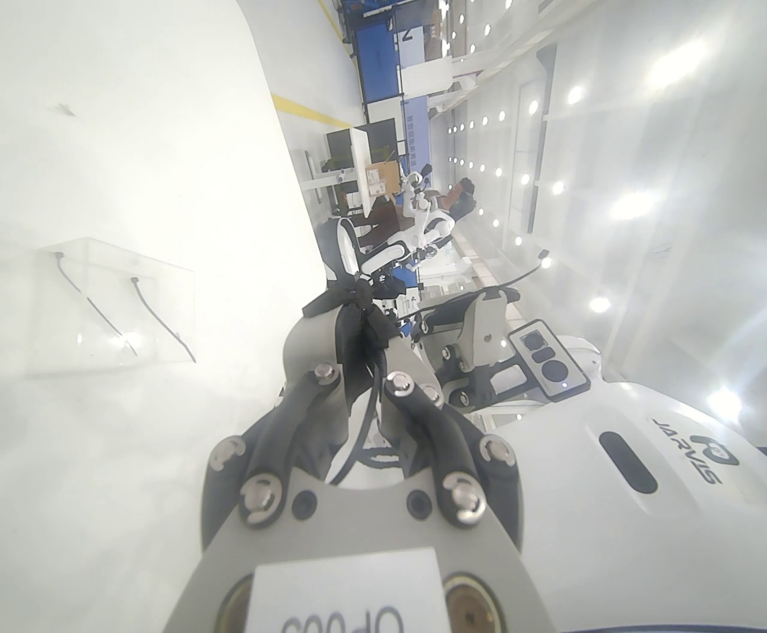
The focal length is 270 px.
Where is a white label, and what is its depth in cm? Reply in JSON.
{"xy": [384, 592], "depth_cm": 4.8}
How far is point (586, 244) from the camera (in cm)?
414.7
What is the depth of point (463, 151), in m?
6.420
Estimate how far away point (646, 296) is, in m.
3.397
